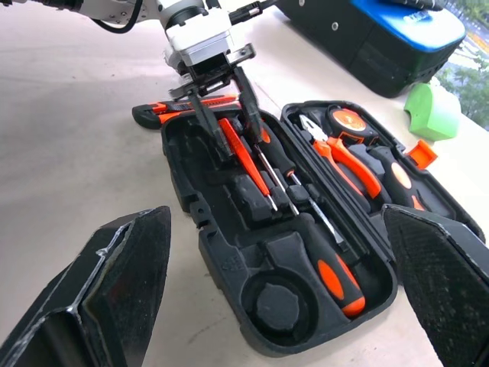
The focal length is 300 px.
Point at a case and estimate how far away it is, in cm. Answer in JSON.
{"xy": [255, 248], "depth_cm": 24.8}
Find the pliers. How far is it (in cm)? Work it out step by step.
Position in the image: (331, 148)
Edge pixels: (300, 115), (377, 196)
Size in the image = sqrt((377 - 300)**2 + (196 - 115)**2) = 112 px
Real size ~ 13.0 cm
Distance = focal length * real size / size in the image = 300 * 13.0 / 112 = 34.8 cm
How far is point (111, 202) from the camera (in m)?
0.256
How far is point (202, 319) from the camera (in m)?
0.215
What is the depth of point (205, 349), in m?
0.204
